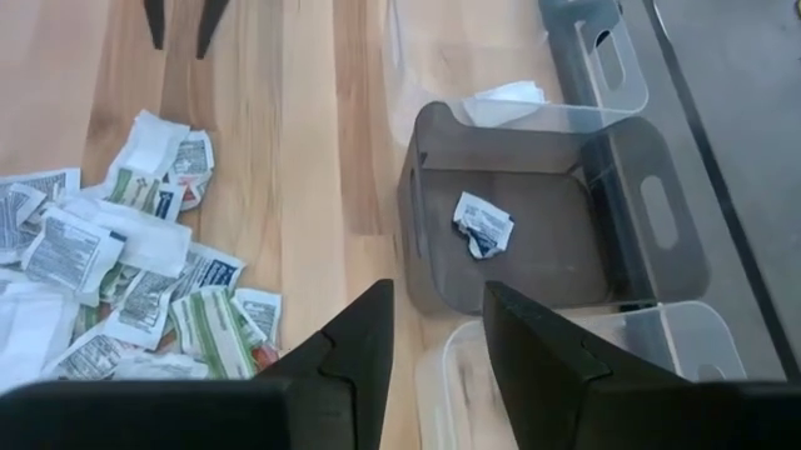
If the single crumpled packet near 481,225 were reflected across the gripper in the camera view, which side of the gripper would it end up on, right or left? Left.
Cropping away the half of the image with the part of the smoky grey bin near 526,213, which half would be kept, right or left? Left.
